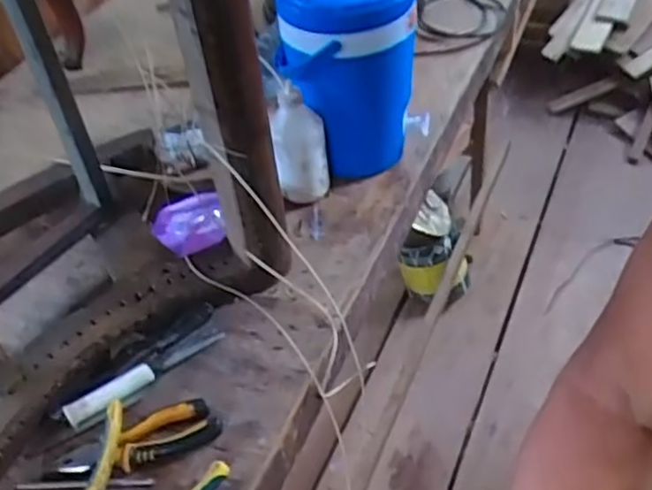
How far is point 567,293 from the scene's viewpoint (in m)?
1.555

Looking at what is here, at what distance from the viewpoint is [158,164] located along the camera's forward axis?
3.298 feet

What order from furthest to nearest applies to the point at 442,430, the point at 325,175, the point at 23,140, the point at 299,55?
the point at 442,430 > the point at 23,140 > the point at 325,175 > the point at 299,55

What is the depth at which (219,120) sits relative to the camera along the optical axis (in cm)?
63.7

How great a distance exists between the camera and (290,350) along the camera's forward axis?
2.420 ft

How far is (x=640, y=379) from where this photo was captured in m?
0.359

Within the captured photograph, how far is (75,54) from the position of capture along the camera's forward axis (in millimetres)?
1199

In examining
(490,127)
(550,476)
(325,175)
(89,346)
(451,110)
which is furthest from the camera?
(490,127)

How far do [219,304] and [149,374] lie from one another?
112 mm

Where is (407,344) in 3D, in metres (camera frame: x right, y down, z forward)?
(0.186, 0.226, 1.527)

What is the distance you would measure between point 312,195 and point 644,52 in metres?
1.456

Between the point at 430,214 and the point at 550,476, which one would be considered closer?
the point at 550,476

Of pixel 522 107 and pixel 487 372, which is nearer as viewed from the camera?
pixel 487 372

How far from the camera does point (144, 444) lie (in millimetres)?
667

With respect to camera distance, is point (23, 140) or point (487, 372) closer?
point (23, 140)

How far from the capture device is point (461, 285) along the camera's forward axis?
1530 mm

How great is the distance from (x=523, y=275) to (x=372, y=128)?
29.76 inches

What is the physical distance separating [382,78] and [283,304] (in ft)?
1.072

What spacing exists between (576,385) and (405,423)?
1.011 m

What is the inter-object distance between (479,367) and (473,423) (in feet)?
0.460

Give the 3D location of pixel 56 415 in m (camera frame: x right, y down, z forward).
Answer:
(-0.284, 0.179, 0.707)

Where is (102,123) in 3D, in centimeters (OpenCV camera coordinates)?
(-36.6, -19.9, 109.9)

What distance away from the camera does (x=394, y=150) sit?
43.17 inches
